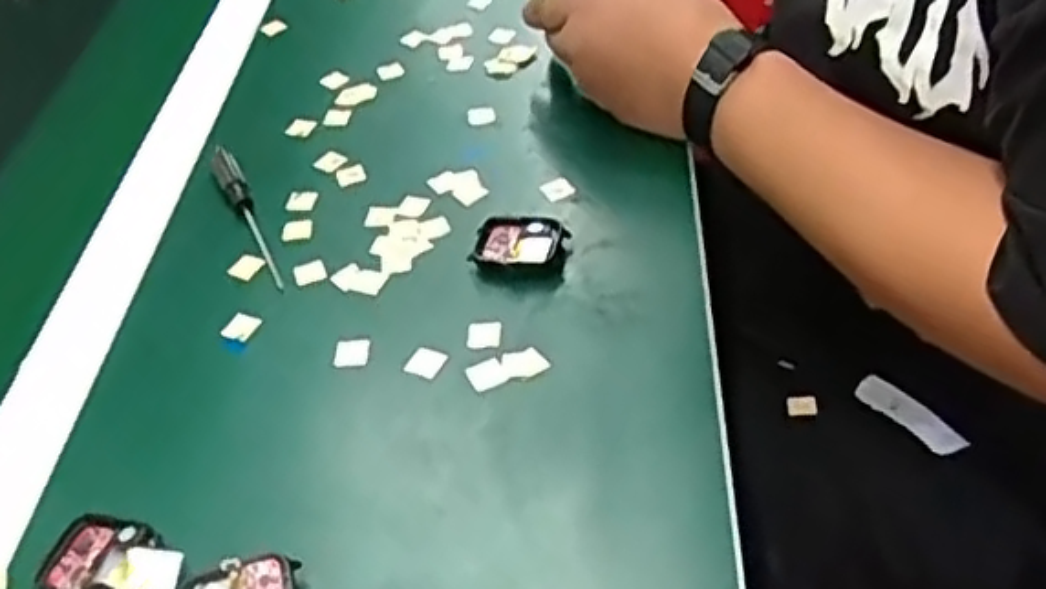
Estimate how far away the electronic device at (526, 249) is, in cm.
54.1
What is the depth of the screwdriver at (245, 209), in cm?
58.5
